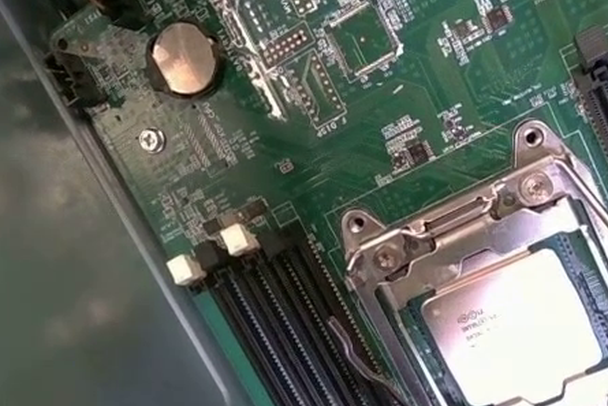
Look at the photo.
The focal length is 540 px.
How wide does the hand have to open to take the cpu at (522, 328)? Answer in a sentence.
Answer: To grasp the cpu at (522, 328), the gripper must open about 4.3 cm.
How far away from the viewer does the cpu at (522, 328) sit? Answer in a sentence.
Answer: The cpu at (522, 328) appears at a camera distance of 15.6 cm.
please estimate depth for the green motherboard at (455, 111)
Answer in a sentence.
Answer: Seen from the camera, the green motherboard at (455, 111) lies at a depth of 15.2 cm.
